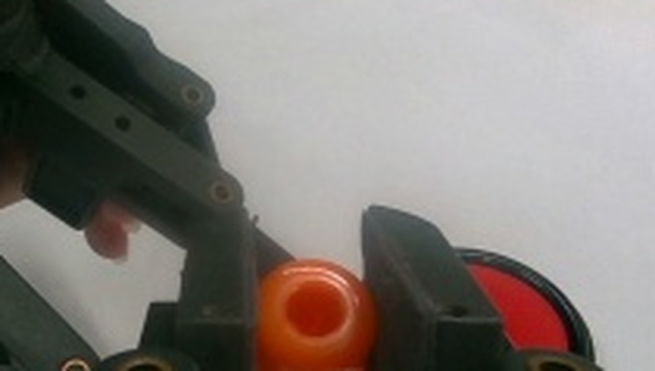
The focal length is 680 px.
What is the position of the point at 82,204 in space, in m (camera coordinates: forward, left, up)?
(0.146, 0.055, -0.004)

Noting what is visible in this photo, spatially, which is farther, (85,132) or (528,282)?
(528,282)

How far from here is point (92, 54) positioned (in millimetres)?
133

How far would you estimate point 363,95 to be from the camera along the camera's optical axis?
332mm

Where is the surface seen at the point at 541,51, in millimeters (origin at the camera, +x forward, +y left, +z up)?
(368, -108, 68)

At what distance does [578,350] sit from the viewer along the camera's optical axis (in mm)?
202

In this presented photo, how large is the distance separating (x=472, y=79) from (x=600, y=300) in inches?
5.67

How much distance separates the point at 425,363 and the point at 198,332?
0.98 inches

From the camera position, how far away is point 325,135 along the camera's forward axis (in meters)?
0.306

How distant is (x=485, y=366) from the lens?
7.5 centimetres

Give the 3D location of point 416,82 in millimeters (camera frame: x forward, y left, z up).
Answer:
(341, -42, 50)

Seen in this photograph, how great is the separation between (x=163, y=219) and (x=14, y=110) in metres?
0.036

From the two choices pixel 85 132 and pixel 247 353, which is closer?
pixel 247 353

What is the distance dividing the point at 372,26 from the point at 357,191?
0.471 feet

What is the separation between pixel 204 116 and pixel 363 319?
69mm

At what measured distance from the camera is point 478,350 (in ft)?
0.244

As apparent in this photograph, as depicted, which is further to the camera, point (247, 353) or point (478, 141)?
point (478, 141)

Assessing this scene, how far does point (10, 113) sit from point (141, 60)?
2.7cm

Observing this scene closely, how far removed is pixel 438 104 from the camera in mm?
327

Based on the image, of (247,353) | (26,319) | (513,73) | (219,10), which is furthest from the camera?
(219,10)

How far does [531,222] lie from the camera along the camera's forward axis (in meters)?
0.264

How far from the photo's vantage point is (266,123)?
1.024 feet

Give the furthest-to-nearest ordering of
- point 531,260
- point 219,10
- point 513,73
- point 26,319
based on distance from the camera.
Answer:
point 219,10, point 513,73, point 531,260, point 26,319
